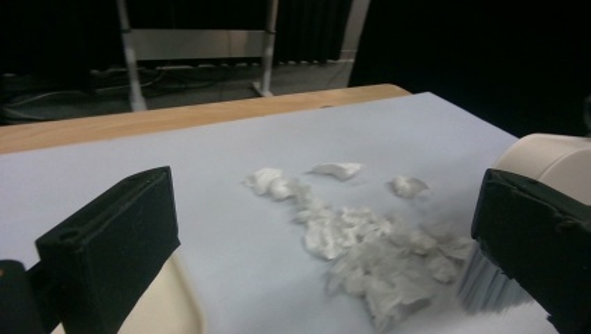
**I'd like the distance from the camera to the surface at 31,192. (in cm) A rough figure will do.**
27cm.

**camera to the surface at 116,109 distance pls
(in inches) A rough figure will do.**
63in.

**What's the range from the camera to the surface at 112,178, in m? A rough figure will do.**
0.30m.

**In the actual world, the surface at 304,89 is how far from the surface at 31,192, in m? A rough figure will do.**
2.02m.

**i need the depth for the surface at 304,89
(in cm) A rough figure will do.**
218cm.

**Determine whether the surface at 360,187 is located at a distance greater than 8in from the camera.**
Yes.

